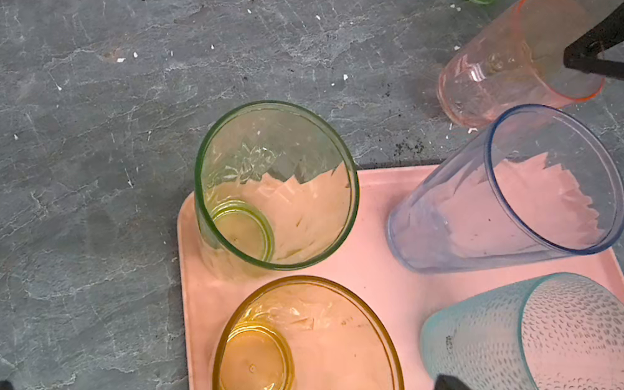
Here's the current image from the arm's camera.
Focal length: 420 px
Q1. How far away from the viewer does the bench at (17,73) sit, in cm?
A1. 31.3

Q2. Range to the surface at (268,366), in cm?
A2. 31.2

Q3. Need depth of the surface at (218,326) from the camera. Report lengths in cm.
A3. 31.1

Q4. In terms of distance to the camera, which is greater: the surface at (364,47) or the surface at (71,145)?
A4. surface at (364,47)

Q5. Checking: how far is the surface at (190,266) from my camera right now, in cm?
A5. 31.4

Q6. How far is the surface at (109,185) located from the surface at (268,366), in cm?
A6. 17.9

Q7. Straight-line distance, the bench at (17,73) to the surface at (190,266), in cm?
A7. 21.8

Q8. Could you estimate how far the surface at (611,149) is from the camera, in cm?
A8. 49.7

